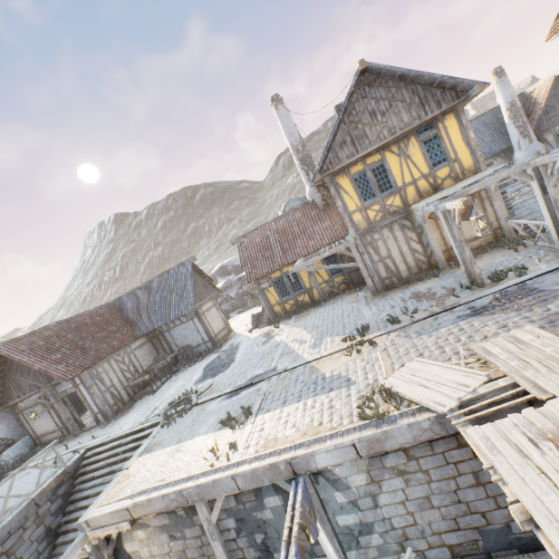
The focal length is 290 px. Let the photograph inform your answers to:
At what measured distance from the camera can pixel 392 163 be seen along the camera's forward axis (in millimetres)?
12375

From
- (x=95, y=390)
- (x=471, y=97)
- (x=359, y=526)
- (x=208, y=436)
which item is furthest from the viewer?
(x=95, y=390)

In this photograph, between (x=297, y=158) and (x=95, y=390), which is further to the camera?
(x=297, y=158)

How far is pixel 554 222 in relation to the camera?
29.7 ft

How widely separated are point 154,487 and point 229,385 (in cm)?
462

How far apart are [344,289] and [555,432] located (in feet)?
41.4

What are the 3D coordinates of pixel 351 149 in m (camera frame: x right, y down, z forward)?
(3.03, -5.47, 12.30)

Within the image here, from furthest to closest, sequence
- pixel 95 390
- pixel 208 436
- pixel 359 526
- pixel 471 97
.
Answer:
pixel 95 390
pixel 471 97
pixel 208 436
pixel 359 526

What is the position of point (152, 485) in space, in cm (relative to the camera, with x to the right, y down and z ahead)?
(-339, 550, 772)

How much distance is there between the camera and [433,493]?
5.64m

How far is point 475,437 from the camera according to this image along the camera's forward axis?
4.32m

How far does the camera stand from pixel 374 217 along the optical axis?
1293 cm

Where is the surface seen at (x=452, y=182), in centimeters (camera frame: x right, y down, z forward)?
(722, -404, 1211)

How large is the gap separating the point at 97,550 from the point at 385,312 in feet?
37.1

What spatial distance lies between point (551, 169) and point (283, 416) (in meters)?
10.2

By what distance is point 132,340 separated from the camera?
18.1 metres

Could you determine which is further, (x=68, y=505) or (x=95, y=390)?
(x=95, y=390)

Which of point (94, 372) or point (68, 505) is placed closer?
point (68, 505)

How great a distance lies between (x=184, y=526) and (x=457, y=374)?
7.43 meters

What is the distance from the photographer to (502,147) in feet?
67.9

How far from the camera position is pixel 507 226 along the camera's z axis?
1171 centimetres

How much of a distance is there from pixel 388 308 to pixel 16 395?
63.5ft

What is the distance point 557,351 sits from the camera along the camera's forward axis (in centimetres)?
509
